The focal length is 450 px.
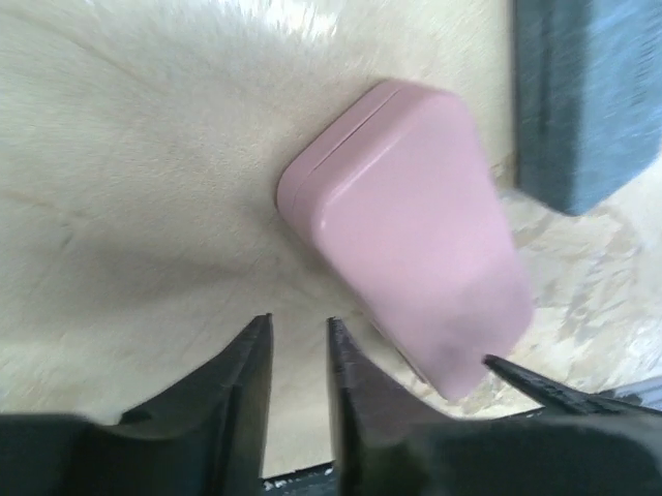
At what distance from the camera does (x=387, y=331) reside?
177 millimetres

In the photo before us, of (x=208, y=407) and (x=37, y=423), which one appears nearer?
(x=37, y=423)

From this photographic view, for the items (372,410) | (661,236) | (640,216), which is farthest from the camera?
(661,236)

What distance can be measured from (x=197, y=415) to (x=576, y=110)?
177 mm

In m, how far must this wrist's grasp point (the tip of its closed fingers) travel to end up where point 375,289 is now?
0.032

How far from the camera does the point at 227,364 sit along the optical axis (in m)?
0.100

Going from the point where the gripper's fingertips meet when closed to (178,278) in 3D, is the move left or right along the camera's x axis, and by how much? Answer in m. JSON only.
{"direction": "left", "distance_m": 0.042}

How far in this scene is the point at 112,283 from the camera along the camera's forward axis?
0.466 ft

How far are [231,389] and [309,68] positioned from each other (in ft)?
0.344

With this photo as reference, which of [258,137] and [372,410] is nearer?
[372,410]

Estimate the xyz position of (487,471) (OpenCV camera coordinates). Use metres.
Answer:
(0.011, 0.016, 0.031)

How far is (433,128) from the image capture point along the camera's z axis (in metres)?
0.143

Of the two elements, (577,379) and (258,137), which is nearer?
(258,137)

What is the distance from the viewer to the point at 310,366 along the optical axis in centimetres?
21.1

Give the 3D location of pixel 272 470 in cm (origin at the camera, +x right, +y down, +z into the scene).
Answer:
(-3.1, 11.8, 23.3)

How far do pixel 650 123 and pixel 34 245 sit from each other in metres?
0.251

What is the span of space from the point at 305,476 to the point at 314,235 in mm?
174

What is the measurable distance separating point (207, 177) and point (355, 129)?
51 millimetres

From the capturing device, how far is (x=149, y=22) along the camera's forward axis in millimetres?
116

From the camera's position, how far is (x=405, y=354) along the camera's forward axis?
19.2 centimetres

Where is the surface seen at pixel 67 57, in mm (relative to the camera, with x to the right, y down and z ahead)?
(-66, -48, 110)

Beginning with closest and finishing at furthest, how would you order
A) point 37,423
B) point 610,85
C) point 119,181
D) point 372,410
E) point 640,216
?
point 37,423
point 372,410
point 119,181
point 610,85
point 640,216

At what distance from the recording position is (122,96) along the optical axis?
0.120 m

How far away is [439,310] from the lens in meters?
0.187

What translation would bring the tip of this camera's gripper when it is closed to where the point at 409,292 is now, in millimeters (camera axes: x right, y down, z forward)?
(41, -8, 24)

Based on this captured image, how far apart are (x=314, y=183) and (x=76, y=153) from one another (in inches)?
2.69

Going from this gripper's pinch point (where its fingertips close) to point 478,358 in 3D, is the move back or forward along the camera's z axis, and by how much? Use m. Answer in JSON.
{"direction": "forward", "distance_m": 0.074}
